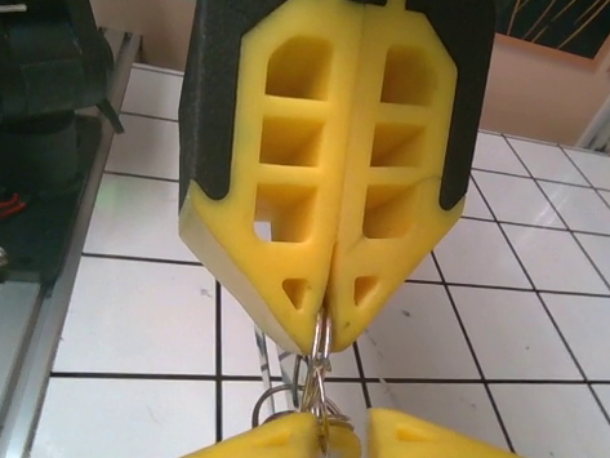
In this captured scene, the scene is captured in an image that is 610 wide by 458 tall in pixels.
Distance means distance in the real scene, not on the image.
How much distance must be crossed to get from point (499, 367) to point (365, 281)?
0.343 meters

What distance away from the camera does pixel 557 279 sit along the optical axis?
497mm

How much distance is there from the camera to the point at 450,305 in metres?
0.431

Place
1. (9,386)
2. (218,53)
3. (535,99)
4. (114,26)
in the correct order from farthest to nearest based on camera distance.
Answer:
(535,99) > (114,26) > (9,386) > (218,53)

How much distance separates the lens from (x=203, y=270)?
391 millimetres

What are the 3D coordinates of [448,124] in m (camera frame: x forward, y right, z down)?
(0.092, 0.026, -0.019)

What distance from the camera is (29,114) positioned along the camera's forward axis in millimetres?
329

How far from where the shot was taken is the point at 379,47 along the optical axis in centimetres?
8.5

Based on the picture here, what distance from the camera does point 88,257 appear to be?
0.375 m

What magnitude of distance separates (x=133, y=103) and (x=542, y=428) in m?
0.482

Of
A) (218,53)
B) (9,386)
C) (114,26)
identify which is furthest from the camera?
(114,26)

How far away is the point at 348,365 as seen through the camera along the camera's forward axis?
35.8cm

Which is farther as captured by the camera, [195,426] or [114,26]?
[114,26]

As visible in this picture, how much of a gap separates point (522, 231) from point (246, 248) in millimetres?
523

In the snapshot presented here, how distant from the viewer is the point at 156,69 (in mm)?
607

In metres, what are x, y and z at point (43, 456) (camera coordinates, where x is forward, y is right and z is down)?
(0.268, -0.137, 0.119)

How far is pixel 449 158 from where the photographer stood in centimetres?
9.3

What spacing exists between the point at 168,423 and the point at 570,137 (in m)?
0.795

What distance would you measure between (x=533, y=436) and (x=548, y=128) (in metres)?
0.604

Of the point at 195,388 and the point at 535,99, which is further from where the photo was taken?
the point at 535,99

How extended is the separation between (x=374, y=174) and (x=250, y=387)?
26.6 cm

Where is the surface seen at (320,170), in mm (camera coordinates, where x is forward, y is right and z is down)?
(86, 3, -10)

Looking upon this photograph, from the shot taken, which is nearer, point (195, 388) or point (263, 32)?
point (263, 32)
